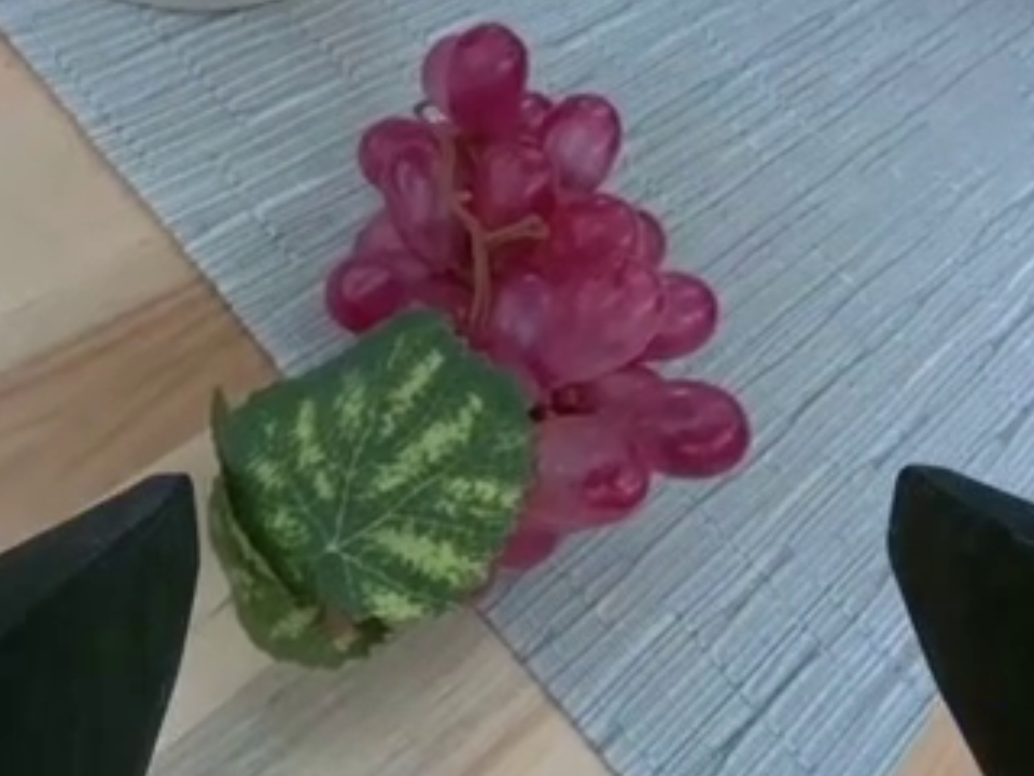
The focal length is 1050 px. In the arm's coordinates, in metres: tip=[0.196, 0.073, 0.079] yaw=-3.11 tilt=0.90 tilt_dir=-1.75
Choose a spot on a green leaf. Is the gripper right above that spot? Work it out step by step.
Green leaf: pixel (389, 463)
Where the gripper would land: (445, 622)
Error right in the picture ~ -0.008 m
Error up in the picture ~ 0.023 m
Picture right, in the arm's axes = (cos(yaw), sin(yaw)) = (cos(-3.11), sin(-3.11)) = (-1.000, -0.032)
Picture up, in the arm's axes = (-sin(yaw), cos(yaw)) = (0.032, -1.000)
Move = error right * picture right + error up * picture up = -0.008 * (-1.000, -0.032) + 0.023 * (0.032, -1.000) = (0.009, -0.023) m
Goal = tip + move = (0.196, 0.073) + (0.009, -0.023) = (0.205, 0.050) m
Distance to move = sqrt(0.009**2 + (-0.023)**2) = 0.025 m
Lined up (within 0.02 m)? 0.025 >= 0.02, so no
